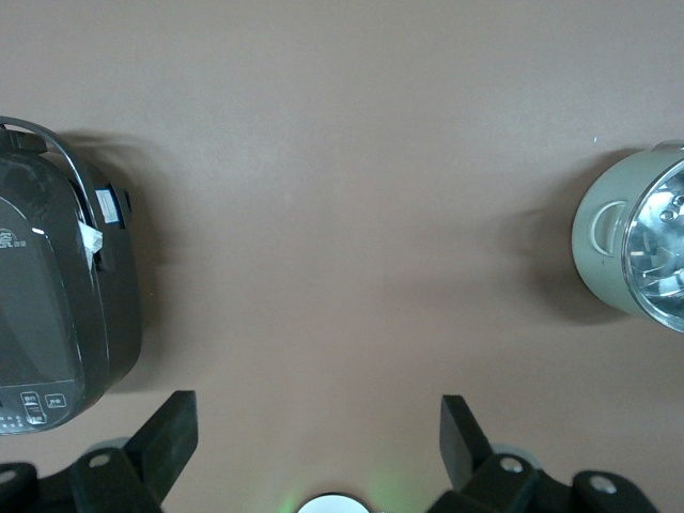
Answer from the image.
> which one closer to camera, the spot at pixel (295,412) or the spot at pixel (37,370)?
The nearer one is the spot at pixel (37,370).
> the depth at the spot at pixel (230,418)?
Looks like 0.698 metres.
> How far is the spot at pixel (37,370) away from the spot at pixel (623,430)?
0.886 metres or so.
> How far does the spot at pixel (643,124) lie from the point of view of this shot?
0.617 metres.
